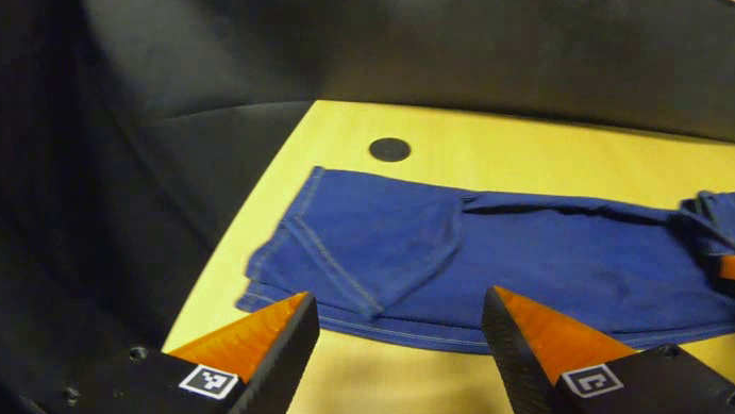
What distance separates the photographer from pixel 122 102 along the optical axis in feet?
1.685

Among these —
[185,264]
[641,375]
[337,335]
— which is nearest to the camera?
[641,375]

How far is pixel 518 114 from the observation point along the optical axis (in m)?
0.486

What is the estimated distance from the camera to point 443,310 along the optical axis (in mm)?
242

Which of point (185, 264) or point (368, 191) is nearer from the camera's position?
point (368, 191)

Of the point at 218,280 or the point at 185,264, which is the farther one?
the point at 185,264

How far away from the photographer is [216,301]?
258 mm

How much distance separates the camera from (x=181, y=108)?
52.9 cm

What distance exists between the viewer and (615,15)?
0.986ft

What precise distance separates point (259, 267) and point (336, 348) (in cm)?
10.2

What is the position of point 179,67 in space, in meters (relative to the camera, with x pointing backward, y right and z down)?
(-0.474, -0.332, -0.253)

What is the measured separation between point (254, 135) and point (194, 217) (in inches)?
11.91

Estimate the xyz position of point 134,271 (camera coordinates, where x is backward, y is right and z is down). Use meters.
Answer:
(-0.613, -0.513, 0.182)

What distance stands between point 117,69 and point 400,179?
0.572 m

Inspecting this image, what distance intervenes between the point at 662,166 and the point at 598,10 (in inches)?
11.28

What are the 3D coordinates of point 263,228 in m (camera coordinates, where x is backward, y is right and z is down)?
(-0.326, -0.103, 0.026)

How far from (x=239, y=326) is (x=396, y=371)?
0.139 m

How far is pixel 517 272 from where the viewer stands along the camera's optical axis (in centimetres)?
26.4

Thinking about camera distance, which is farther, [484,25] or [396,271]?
[484,25]

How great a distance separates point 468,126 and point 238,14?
0.405 meters

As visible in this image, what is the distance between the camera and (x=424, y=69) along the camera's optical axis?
1.470 feet

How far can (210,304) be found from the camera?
255 millimetres

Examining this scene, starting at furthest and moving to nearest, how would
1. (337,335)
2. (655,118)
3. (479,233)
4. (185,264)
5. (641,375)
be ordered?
(185,264), (655,118), (479,233), (337,335), (641,375)
